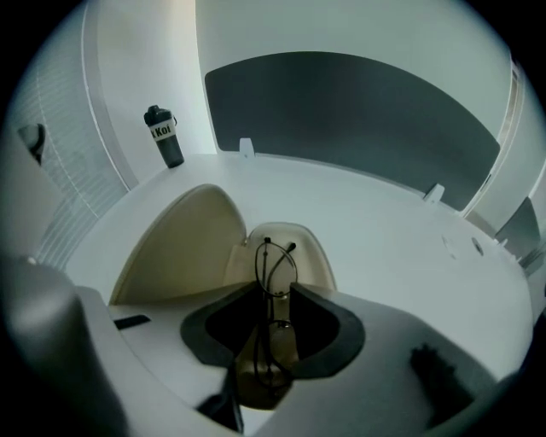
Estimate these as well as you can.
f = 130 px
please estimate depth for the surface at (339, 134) 0.24 meters.
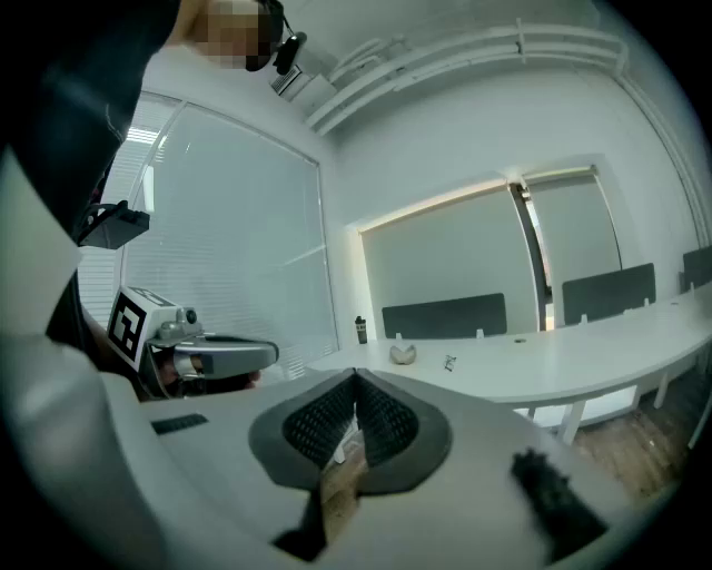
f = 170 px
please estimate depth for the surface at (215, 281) 0.66 meters.
